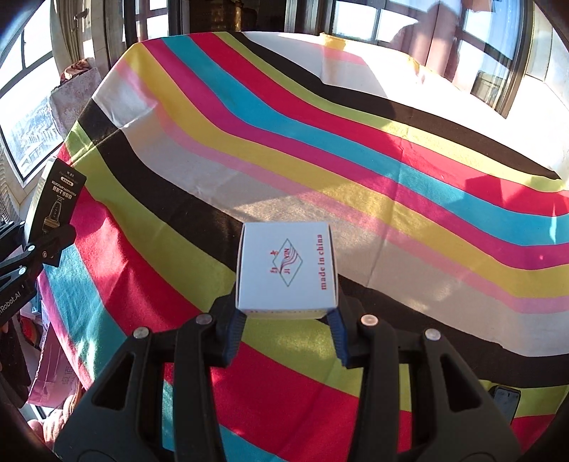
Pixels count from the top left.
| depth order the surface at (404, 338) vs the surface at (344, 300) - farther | the surface at (344, 300) |
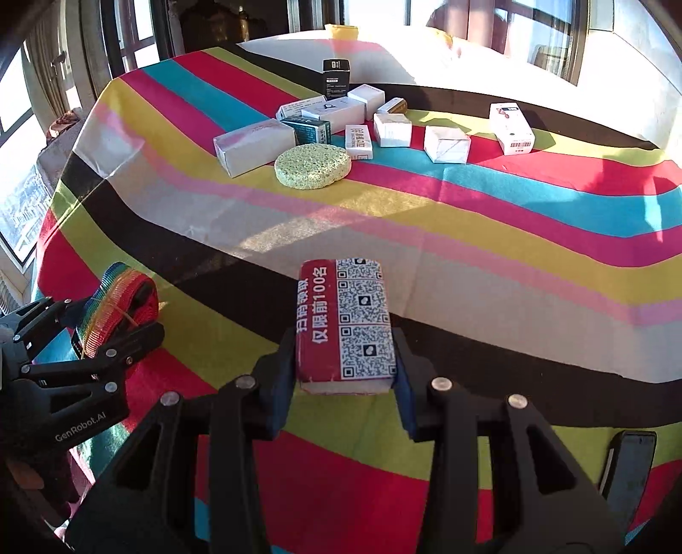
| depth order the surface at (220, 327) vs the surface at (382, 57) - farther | the surface at (382, 57) |
